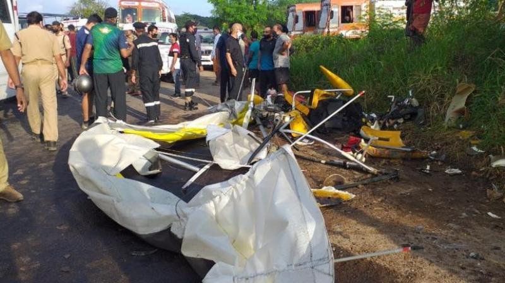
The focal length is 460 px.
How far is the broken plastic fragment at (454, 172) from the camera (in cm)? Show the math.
Edge pixels: (444, 171), (462, 172)
Real size ≈ 20.0 cm
Size in pixels = √((462 − 444)² + (172 − 171)²) = 18 px
Depth = focal length × real size ÷ size in pixels = 460 × 20.0 ÷ 18 = 511.1 cm
